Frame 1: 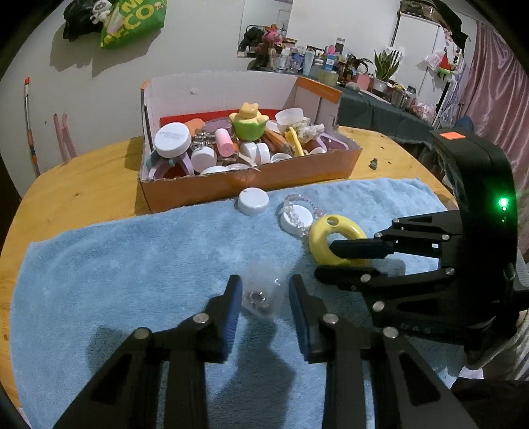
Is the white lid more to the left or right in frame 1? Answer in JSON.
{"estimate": "left"}
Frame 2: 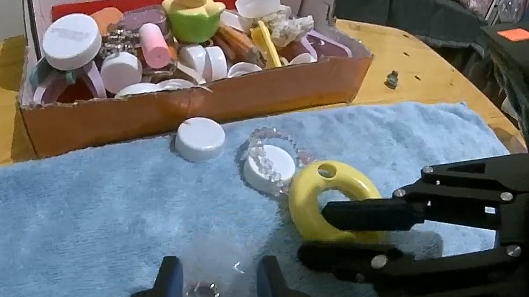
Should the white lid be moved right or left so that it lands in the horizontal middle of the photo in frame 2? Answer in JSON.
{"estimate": "right"}
